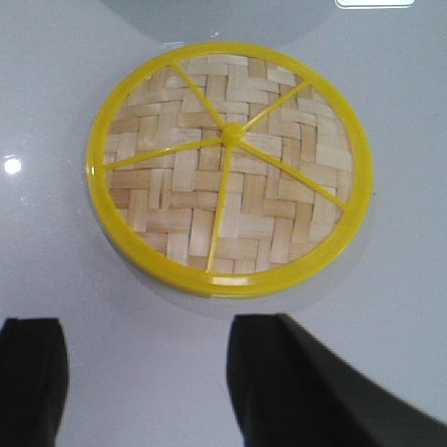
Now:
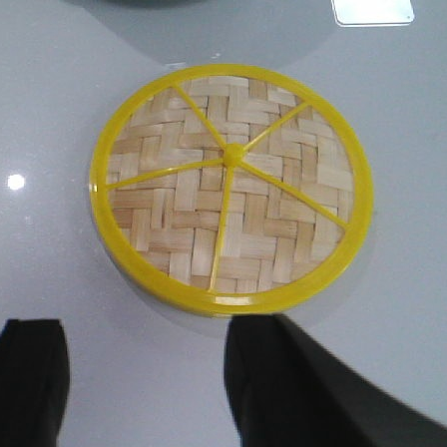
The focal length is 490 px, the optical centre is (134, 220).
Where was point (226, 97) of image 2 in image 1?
[226, 76]
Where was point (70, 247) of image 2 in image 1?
[67, 228]
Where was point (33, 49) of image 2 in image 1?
[28, 27]
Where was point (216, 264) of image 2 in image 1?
[213, 245]
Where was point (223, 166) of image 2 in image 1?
[222, 145]
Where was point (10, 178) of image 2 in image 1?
[6, 158]
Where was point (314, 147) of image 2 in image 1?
[314, 126]
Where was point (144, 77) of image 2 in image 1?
[141, 56]
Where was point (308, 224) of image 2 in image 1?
[307, 205]
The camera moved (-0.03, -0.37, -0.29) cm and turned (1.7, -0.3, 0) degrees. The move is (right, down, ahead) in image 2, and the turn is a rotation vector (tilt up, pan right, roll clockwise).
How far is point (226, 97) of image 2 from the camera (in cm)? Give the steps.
Match in image 1: (226, 76)
Lens distortion: small
With the camera's turn undone = (226, 76) rotated by (-1.7, 0.3, 0) degrees = (228, 92)
Shift in y = 92 − 97 = -5 px, too small to triangulate
Depth by eye ≈ 40.9 cm
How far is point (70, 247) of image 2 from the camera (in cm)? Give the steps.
Match in image 1: (67, 228)
Lens distortion: small
With the camera's turn undone = (67, 228) rotated by (-1.7, 0.3, 0) degrees = (70, 243)
Shift in y = 243 − 247 = -4 px, too small to triangulate
Depth by eye ≈ 38.8 cm
